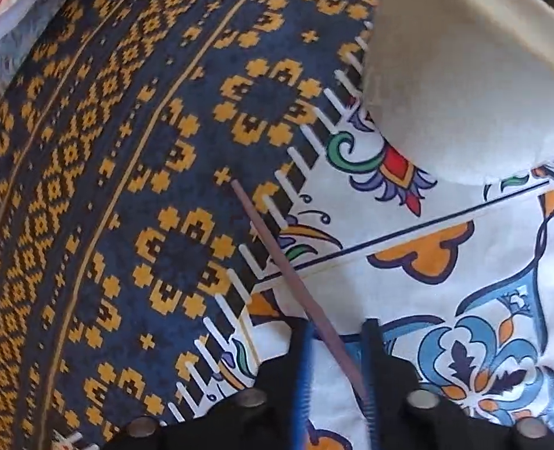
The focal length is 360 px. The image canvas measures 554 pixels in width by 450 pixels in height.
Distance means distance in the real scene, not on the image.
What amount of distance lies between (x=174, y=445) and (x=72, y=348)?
0.364 feet

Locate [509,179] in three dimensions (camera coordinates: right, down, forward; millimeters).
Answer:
(110, -23, 144)

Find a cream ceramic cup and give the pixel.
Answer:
[453, 70]

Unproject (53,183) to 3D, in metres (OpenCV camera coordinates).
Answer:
(-0.117, -0.022, 0.159)

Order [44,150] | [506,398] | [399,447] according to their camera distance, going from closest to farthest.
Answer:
[399,447], [506,398], [44,150]

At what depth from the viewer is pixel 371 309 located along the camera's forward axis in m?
0.14

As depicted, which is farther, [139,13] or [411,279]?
[139,13]

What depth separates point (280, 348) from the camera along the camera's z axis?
144mm

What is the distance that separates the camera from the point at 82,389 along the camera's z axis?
5.66 inches

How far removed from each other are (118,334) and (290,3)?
18.7 centimetres

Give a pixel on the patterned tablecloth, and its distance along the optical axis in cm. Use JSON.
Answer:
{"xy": [104, 227], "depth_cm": 15.4}

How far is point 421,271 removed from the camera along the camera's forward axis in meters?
0.14

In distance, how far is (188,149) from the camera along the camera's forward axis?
158 mm

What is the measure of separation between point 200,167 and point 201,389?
0.10 m

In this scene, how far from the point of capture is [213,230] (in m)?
0.15

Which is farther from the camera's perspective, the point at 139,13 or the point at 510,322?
the point at 139,13

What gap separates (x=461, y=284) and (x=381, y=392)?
0.08 metres

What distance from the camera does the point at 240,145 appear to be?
0.515ft

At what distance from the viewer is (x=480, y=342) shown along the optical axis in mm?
136

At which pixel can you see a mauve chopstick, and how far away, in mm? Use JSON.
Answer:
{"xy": [278, 256], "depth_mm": 149}
